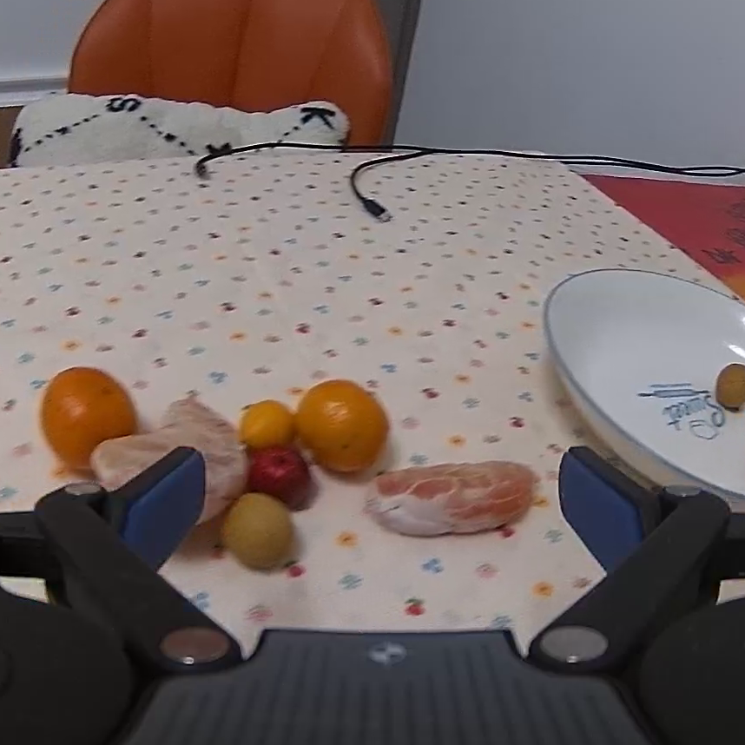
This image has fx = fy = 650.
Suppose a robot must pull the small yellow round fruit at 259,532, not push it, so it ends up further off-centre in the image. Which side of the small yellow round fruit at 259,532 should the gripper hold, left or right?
left
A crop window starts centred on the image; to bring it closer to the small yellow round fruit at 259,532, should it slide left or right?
left
